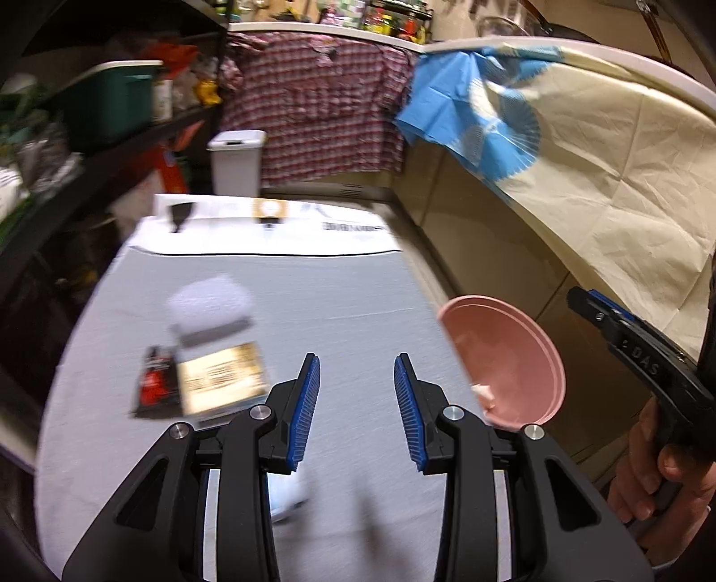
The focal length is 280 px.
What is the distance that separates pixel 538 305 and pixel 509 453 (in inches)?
21.90

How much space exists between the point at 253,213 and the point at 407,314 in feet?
0.977

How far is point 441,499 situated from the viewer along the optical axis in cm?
17.6

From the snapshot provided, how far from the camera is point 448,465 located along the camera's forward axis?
6.3 cm

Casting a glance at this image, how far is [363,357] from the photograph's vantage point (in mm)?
281

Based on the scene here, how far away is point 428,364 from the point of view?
0.279m

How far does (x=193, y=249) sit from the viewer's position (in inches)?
14.18

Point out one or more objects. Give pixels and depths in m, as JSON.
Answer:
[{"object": "pink bin", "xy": [515, 354], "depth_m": 0.462}, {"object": "white lidded bin", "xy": [237, 161], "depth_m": 0.828}, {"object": "grey table", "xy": [340, 305], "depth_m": 0.331}, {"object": "white bubble-wrap wad", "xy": [208, 302], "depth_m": 0.252}, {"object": "plaid cloth", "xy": [322, 103], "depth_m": 0.930}, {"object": "beige carton", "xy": [222, 378], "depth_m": 0.202}]

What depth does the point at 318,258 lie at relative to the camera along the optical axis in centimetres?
39.6

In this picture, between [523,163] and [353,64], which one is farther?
[353,64]

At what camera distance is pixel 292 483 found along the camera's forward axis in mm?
166

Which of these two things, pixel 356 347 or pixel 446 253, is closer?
pixel 356 347

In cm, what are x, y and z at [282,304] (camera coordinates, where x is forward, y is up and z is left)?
(31.8, -1.5, 9.0)

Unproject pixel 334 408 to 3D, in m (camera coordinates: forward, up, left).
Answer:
(0.234, -0.105, 0.021)

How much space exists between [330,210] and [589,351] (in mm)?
549

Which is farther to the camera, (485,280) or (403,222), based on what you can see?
(403,222)

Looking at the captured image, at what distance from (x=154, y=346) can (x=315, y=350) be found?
0.552 ft

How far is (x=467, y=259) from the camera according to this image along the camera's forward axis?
75.6 cm
